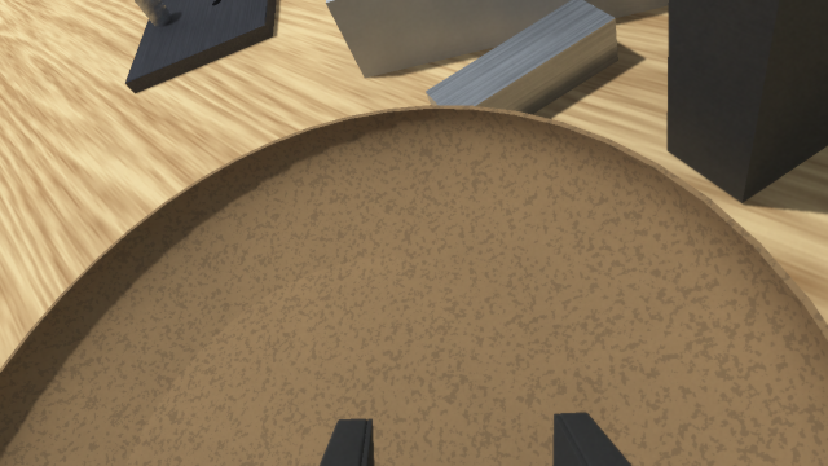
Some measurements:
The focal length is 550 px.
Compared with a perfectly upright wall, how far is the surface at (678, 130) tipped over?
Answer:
0°.
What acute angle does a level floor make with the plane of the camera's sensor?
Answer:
41°.
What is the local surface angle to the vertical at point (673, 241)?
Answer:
50°.
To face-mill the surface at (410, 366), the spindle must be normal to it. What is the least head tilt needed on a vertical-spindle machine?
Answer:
0°.
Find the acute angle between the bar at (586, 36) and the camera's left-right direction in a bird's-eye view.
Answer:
26°.
